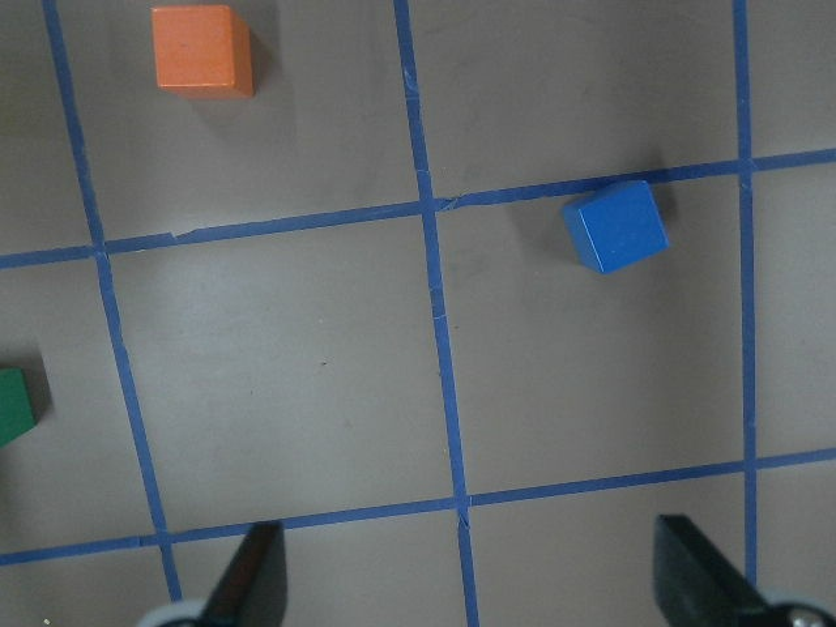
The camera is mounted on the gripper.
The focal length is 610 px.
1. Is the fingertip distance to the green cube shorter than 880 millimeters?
yes
